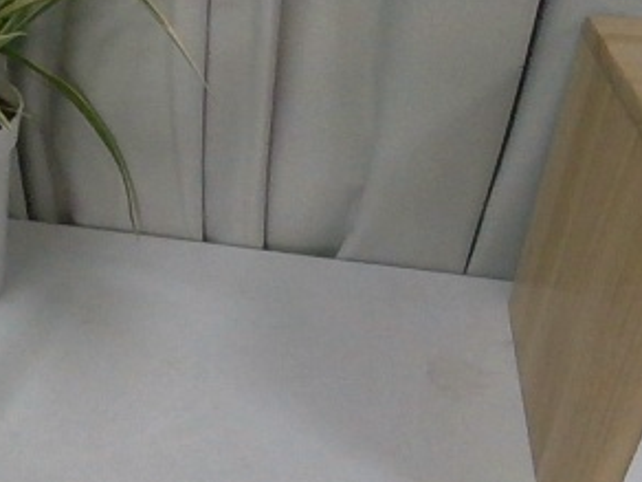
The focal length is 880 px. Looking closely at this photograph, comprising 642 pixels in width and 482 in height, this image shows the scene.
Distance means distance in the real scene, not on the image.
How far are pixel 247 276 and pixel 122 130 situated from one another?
141mm

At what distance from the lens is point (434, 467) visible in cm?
49.6

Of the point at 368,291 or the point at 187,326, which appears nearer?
the point at 187,326

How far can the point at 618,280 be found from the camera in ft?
1.34

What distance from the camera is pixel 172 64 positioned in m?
0.61

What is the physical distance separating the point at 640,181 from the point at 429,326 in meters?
0.24

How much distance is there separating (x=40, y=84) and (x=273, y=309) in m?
0.23

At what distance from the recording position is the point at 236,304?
619mm

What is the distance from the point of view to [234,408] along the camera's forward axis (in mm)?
522

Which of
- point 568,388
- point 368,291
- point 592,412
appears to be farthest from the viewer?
point 368,291

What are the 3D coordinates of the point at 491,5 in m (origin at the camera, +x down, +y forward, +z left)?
(-0.143, 0.567, -0.103)

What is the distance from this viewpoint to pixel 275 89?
2.026 ft

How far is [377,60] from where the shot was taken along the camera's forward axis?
1.972 ft

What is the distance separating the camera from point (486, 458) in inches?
19.95

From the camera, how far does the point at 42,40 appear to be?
610 millimetres

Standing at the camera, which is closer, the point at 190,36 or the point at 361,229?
the point at 190,36

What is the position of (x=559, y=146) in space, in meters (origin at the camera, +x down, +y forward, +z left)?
(-0.057, 0.573, -0.147)

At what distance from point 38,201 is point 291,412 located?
296 millimetres

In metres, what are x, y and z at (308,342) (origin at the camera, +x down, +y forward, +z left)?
(0.068, 0.589, 0.009)

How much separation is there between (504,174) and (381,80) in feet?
0.36

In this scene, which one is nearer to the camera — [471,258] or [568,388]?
[568,388]

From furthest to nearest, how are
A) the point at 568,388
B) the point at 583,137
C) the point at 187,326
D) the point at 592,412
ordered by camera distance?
the point at 187,326
the point at 583,137
the point at 568,388
the point at 592,412

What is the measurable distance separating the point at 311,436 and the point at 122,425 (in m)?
0.11
